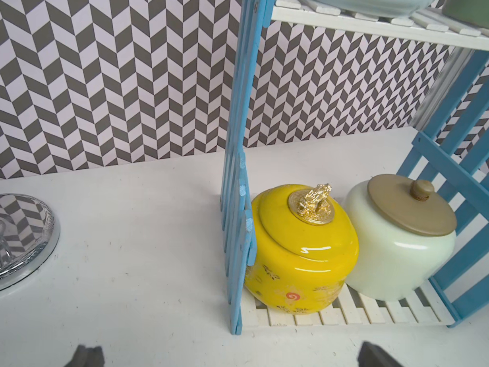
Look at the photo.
How big is the sideways gap from the hand to the yellow canister at pixel <307, 240>, and which way in millimeters?
The off-center distance of the yellow canister at pixel <307, 240> from the gripper centerline is 90 mm right.

How far is the yellow canister at pixel <307, 240> in front of your fingers, counting only the gripper's forward direction in millimeters?
For the fingertips to be even with the yellow canister at pixel <307, 240>, the arm must advance 163 mm.

